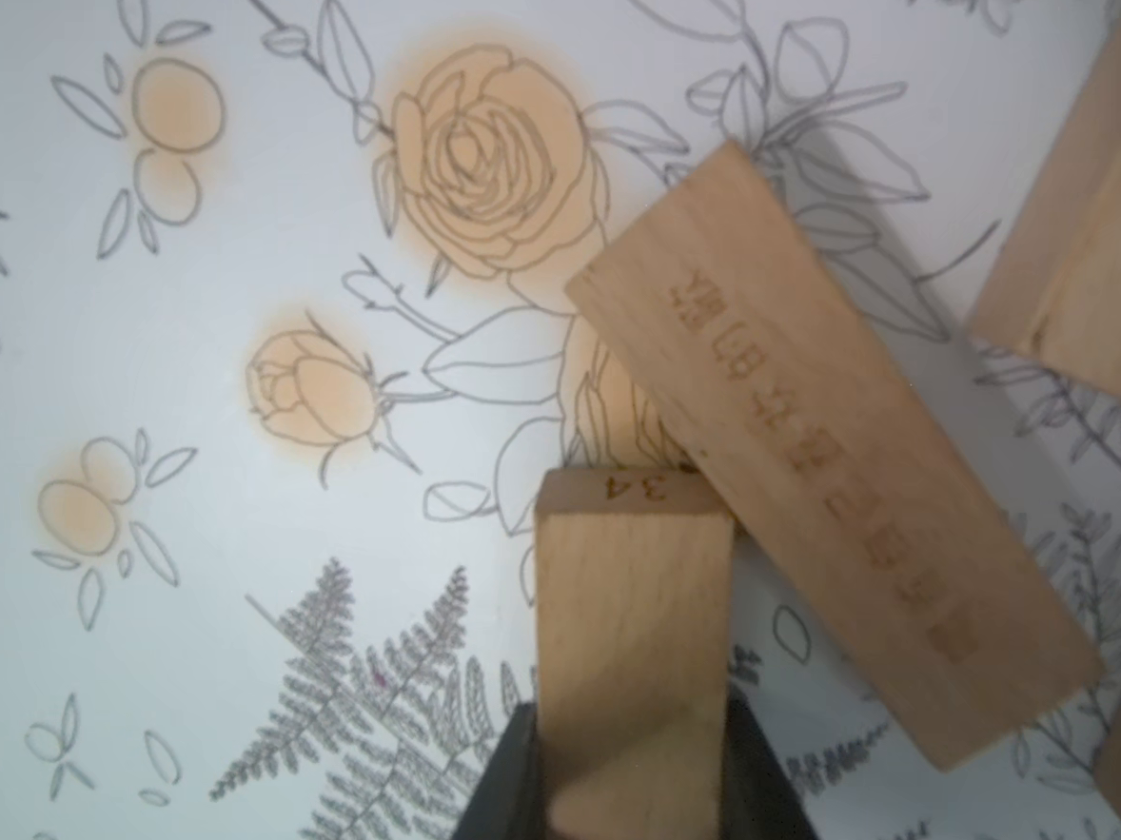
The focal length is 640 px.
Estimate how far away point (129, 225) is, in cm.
9.2
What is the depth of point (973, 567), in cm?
7.6
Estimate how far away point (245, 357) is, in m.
0.10
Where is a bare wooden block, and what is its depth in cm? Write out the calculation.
Location: (711, 299)
Edge pixels: (748, 528), (921, 404)
Size in the image = √((921 - 748)² + (528 - 404)²) = 213 px
True size ≈ 2.4 cm
Distance = focal length × true size / size in the image = 640 × 2.4 / 213 = 7.2 cm
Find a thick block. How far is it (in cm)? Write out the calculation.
Location: (635, 532)
Edge pixels: (538, 704), (725, 704)
Size in the image = 725 - 538 = 187 px
True size ≈ 2.4 cm
Distance = focal length × true size / size in the image = 640 × 2.4 / 187 = 8.2 cm
